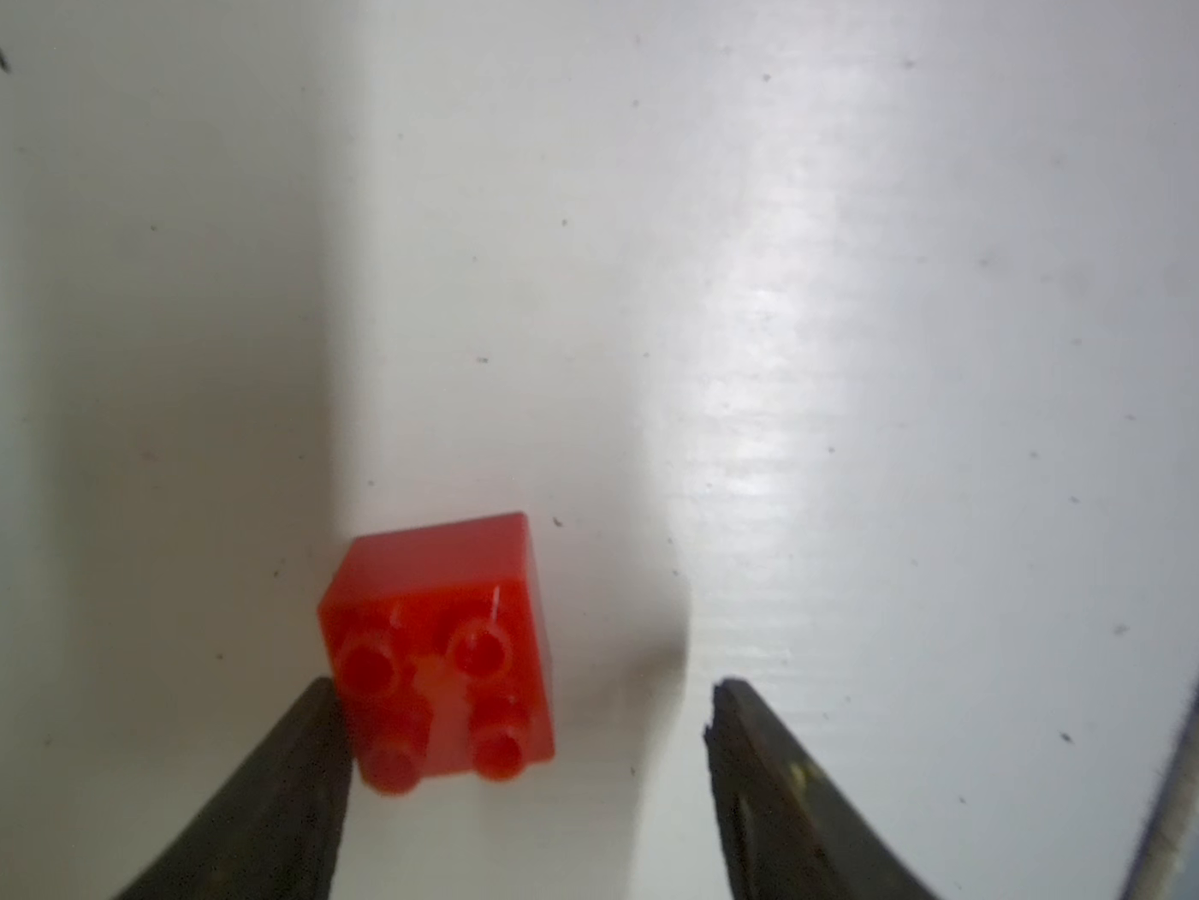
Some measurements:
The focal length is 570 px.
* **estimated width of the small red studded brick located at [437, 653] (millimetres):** 31
